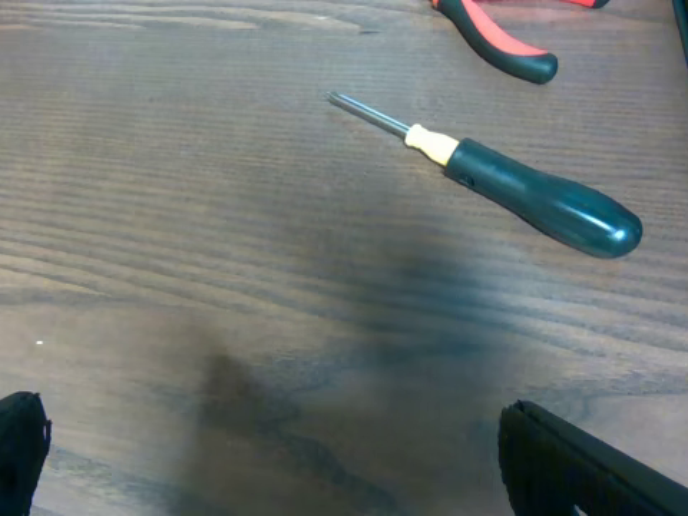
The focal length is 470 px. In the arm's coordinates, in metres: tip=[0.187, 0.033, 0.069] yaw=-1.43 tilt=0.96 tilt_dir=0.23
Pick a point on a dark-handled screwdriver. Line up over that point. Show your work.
Dark-handled screwdriver: at (564, 207)
Going straight down, the gripper lands at: (302, 462)
Gap right in the image ≈ 0.106 m
Gap up in the image ≈ 0.089 m
Image right, in the arm's axes = (cos(yaw), sin(yaw)) = (cos(-1.43), sin(-1.43)) = (0.140, -0.990)
Image up, in the arm's axes = (-sin(yaw), cos(yaw)) = (0.990, 0.140)
Move = gap right × image right + gap up × image up = 0.106 × (0.140, -0.990) + 0.089 × (0.990, 0.140) = (0.103, -0.092) m
New position = tip + move = (0.187, 0.033) + (0.103, -0.092) = (0.290, -0.059) m
Distance to move = √(0.103² + (-0.092)²) = 0.138 m
Already lined up (within 0.02 m)? 0.138 ≥ 0.02, so no
